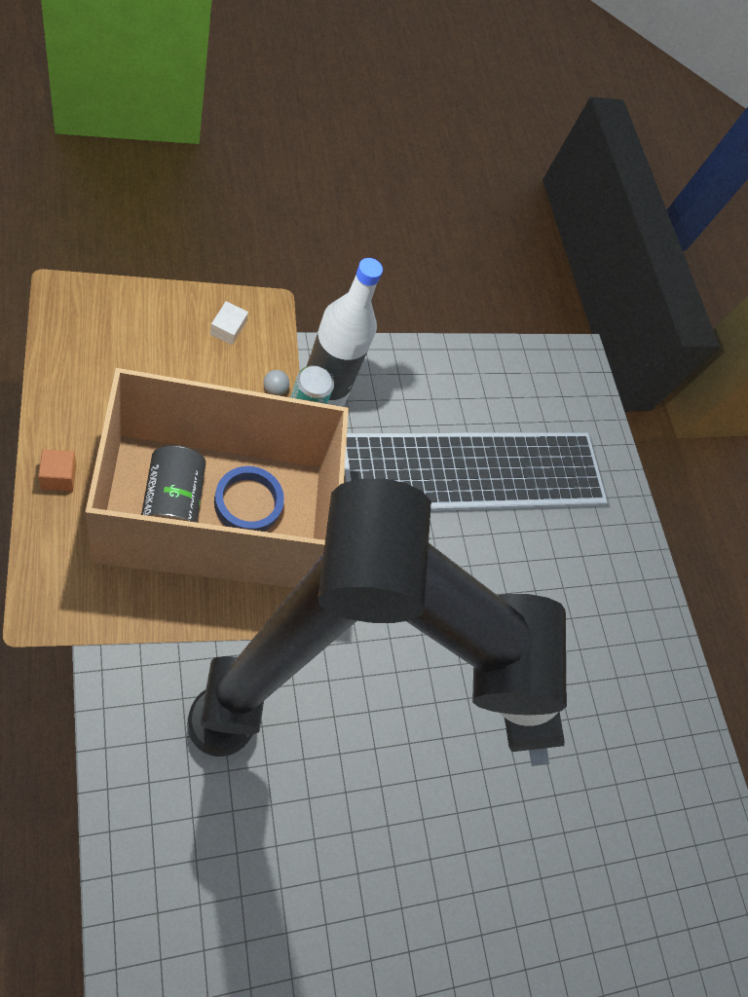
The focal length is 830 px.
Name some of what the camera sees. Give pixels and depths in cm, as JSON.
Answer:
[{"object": "block", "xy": [229, 322], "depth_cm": 128.8}]

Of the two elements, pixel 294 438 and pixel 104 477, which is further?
pixel 294 438

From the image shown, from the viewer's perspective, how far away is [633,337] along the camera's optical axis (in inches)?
91.36

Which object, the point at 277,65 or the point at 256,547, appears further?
the point at 277,65

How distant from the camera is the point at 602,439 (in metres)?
1.42

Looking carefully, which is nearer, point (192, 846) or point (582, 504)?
point (192, 846)

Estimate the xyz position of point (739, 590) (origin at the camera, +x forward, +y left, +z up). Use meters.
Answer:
(2.268, -0.995, -0.251)

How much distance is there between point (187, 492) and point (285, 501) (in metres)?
0.16

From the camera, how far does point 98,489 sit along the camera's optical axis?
100.5cm

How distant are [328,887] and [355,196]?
6.678ft

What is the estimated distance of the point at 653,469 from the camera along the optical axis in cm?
236.5

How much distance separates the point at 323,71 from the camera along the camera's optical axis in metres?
2.70

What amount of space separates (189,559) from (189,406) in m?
0.20

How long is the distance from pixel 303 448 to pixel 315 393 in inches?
3.63

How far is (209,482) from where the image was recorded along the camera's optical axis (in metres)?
1.20

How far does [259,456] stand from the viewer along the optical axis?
1229 mm

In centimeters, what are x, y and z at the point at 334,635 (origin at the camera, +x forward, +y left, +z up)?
(60.5, 2.9, -9.9)

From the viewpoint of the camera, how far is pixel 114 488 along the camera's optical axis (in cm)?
115.6
